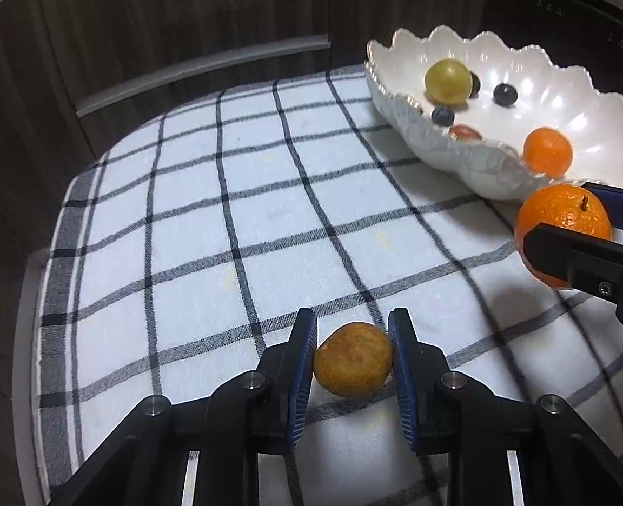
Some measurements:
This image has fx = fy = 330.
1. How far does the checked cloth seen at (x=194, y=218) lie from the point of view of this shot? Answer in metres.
0.223m
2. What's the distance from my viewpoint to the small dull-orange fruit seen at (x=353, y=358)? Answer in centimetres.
10.1cm
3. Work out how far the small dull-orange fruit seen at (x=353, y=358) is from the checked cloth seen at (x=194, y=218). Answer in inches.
6.5in
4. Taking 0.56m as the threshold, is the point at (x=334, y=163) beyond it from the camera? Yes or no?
No
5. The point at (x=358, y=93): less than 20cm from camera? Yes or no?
No
